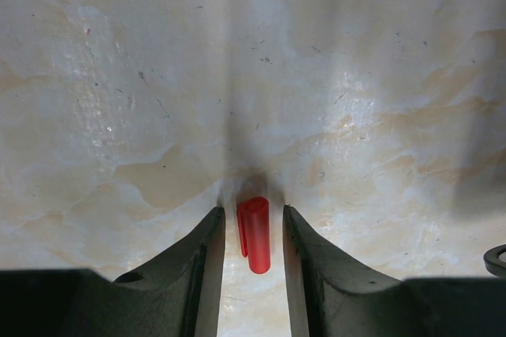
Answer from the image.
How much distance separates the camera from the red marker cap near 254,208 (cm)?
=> Around 14.7 cm.
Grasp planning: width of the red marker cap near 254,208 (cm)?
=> Around 1.4 cm.
